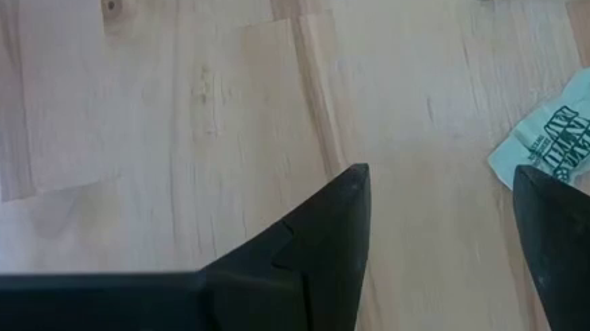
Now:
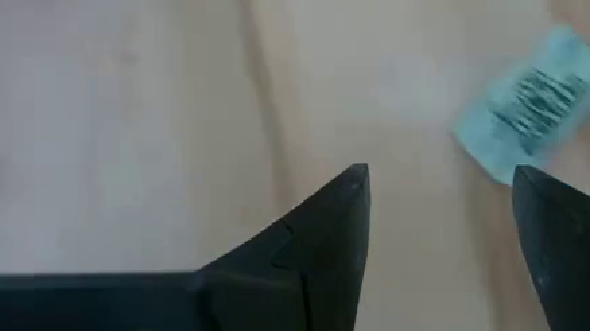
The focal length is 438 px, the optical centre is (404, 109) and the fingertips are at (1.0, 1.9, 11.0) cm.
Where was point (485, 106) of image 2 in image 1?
[518, 140]
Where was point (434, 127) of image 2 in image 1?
[471, 159]
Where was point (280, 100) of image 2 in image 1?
[333, 132]
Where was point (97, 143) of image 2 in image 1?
[178, 168]
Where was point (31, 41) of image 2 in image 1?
[120, 81]
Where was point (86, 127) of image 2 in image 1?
[168, 154]
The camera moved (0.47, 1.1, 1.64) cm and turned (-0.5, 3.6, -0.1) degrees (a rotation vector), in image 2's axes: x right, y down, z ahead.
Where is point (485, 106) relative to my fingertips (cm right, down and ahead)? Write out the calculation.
Match in image 1: (518, 140)
Lens distortion: small
With the camera's turn undone = (518, 140) rotated by (0.5, -3.6, 0.1) degrees = (489, 136)
Shift in y = 136 - 106 = 30 px
Pixels from centre = 136 - 109 = 27 px
Depth = (focal length * move down - pixels from centre * move ahead) / shift = (438 * 1.1 - 27 * 1.64) / 30 = (481.8 - 44.28) / 30 = 437.52 / 30 = 14.6 cm
Right of the camera = (x - centre x) * depth / focal length = (485 - 404) * 14.6 / 438 = 2.7 cm
Down from the camera = (y - centre y) * depth / focal length = (106 - 109) * 14.6 / 438 = -0.1 cm
Offset = (right, down, depth) - fingertips = (2.7, -0.1, 14.6) - (1.0, 1.9, 11.0) = (1.7, -2.0, 3.6) cm
Between the fingers? no
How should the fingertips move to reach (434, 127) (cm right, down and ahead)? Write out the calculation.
Match in image 1: (471, 159)
Lens distortion: small
With the camera's turn undone = (471, 159) rotated by (0.5, -3.6, 0.1) degrees = (443, 155)
Shift in y = 155 - 127 = 28 px
Pixels from centre = 155 - 109 = 46 px
Depth = (focal length * move down - pixels from centre * move ahead) / shift = (438 * 1.1 - 46 * 1.64) / 28 = (481.8 - 75.44) / 28 = 406.36 / 28 = 14.5 cm
Right of the camera = (x - centre x) * depth / focal length = (434 - 404) * 14.5 / 438 = 1.0 cm
Down from the camera = (y - centre y) * depth / focal length = (127 - 109) * 14.5 / 438 = 0.6 cm
Offset = (right, down, depth) - fingertips = (1.0, 0.6, 14.5) - (1.0, 1.9, 11.0) = (0.0, -1.3, 3.5) cm
Between the fingers? no
